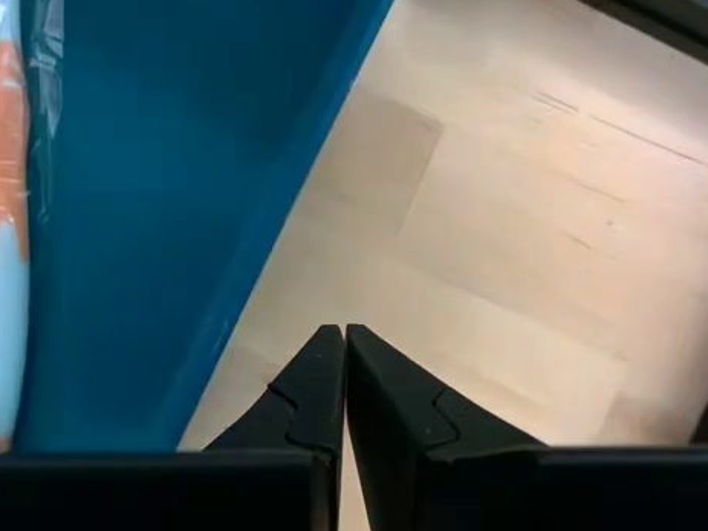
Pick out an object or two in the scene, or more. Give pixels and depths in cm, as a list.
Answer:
- teal bin [173, 178]: 14.2 cm

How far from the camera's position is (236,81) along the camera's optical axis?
0.472 feet

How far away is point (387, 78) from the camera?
153 millimetres

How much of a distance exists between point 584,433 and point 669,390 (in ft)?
0.097

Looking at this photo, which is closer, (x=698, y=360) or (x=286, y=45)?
(x=286, y=45)

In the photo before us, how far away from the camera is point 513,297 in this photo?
160 mm

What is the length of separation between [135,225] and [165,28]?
0.058 metres

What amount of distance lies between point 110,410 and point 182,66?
104 millimetres

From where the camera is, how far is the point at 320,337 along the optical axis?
0.099 m

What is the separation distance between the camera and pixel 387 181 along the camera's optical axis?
0.506 ft

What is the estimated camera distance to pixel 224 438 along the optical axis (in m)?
0.061

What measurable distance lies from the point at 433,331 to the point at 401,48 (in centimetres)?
8.7

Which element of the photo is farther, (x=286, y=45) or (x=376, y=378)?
(x=286, y=45)

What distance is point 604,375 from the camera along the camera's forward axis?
0.536 ft

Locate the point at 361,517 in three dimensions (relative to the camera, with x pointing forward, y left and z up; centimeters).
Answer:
(15.7, -0.2, -7.9)

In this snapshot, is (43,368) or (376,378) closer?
(376,378)

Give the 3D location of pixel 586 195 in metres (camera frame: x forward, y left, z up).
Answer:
(0.162, -0.072, 0.022)

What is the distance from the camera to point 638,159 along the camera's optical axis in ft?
0.533
